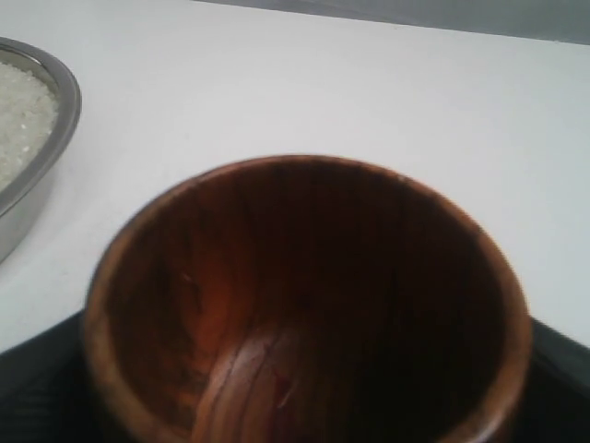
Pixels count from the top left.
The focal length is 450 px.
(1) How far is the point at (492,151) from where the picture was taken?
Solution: approximately 24.6 cm
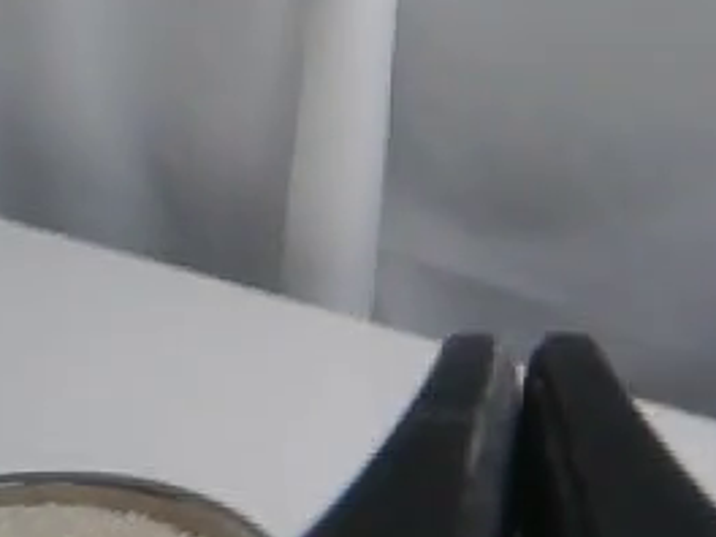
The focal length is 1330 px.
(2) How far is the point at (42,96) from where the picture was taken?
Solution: approximately 104.0 cm
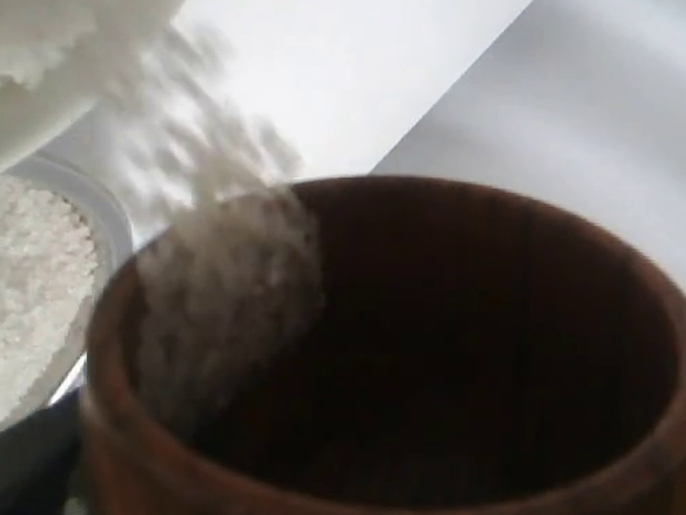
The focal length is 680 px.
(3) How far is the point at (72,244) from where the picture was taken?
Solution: approximately 20.3 cm
